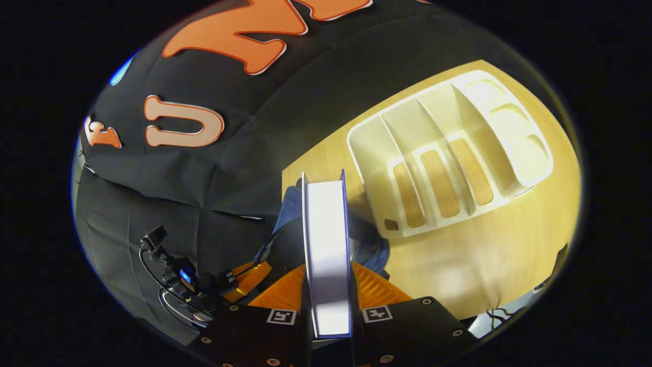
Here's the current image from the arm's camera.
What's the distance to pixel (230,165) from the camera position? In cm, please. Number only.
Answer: 64.0
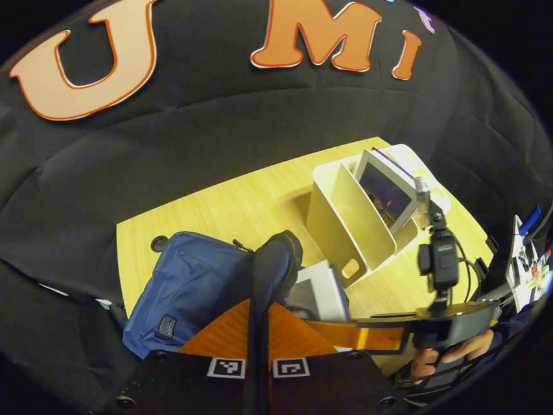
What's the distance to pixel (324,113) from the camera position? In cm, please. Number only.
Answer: 56.5
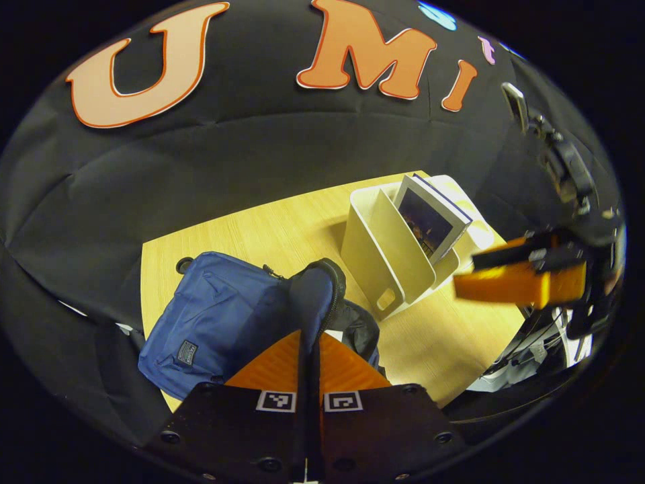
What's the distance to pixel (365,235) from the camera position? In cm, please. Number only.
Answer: 39.7
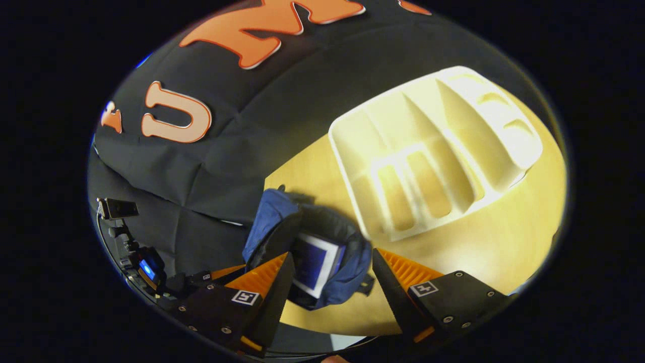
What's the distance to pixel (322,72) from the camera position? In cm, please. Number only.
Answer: 31.8
